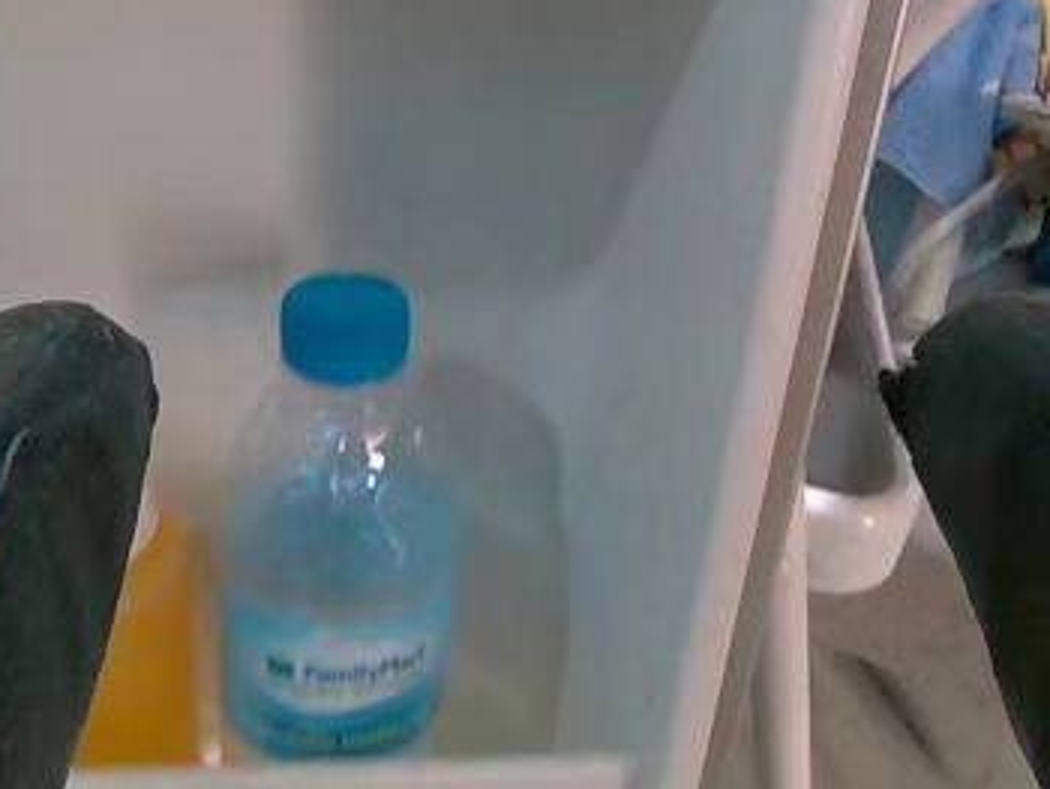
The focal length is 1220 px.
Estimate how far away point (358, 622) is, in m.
0.281
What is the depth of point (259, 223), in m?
0.288
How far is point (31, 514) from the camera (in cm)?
7.2
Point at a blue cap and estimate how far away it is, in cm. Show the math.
Position in the image: (340, 319)
Edges: (280, 330), (409, 330)
Size in the image = 409 - 280 = 129 px
Real size ≈ 2.8 cm
Depth = focal length × real size / size in the image = 1220 × 2.8 / 129 = 26.5 cm
